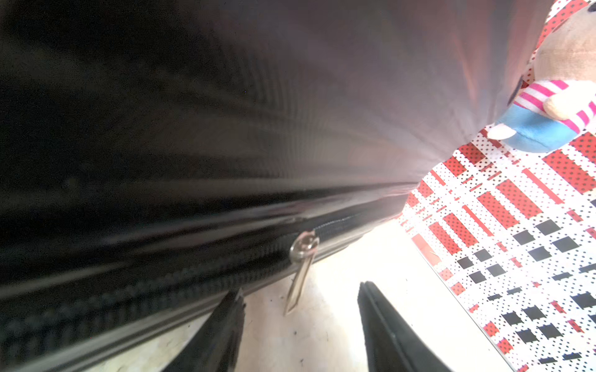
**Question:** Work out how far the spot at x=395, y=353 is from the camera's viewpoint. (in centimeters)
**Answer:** 6.5 centimeters

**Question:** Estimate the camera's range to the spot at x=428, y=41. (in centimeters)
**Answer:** 6.2 centimeters

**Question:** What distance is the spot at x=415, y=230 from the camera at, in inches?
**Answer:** 18.3 inches

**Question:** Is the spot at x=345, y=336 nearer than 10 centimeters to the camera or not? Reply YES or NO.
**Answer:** NO

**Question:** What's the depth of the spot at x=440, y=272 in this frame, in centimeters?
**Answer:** 44.2 centimeters

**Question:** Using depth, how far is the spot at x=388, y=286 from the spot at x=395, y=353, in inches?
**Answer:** 10.0 inches

